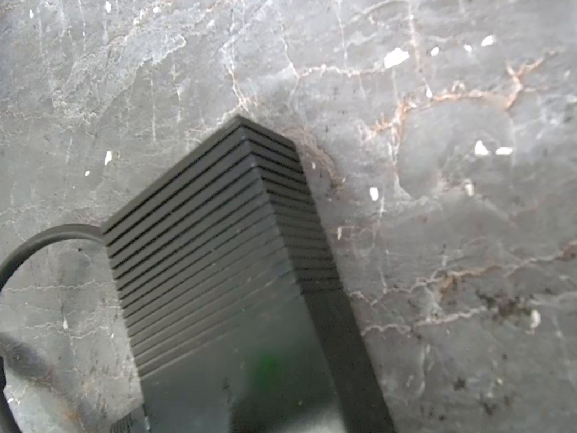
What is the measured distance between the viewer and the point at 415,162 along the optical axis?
0.340 ft

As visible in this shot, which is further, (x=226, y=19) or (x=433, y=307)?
(x=226, y=19)

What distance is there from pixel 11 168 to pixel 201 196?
0.181 metres

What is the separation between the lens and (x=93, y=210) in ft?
0.620

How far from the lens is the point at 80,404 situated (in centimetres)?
18.0

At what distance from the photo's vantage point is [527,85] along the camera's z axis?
0.293ft

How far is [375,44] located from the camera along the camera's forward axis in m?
0.116

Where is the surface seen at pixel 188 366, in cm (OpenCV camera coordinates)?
(-2.8, 4.0, 10.9)

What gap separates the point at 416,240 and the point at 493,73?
0.047 m

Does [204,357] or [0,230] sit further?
[0,230]

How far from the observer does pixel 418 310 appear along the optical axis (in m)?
0.098

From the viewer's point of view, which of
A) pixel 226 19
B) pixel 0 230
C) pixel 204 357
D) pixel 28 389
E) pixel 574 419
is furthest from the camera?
pixel 0 230

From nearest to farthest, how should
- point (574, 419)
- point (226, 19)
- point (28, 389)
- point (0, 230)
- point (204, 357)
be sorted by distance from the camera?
1. point (574, 419)
2. point (204, 357)
3. point (226, 19)
4. point (28, 389)
5. point (0, 230)

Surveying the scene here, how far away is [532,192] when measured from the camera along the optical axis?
85 mm

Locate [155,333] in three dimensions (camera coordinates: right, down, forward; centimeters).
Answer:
(-3.9, 3.4, 11.8)

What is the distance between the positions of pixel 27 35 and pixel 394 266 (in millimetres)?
248

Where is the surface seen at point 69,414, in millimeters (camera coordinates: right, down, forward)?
(-101, 88, 184)

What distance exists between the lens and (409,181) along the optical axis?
0.104 m

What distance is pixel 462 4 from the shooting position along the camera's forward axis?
10.2cm

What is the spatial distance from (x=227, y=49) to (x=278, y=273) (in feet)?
0.307

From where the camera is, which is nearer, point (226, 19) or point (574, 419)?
point (574, 419)

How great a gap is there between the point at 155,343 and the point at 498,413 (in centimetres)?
9.9

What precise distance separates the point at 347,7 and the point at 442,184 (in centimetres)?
6.4
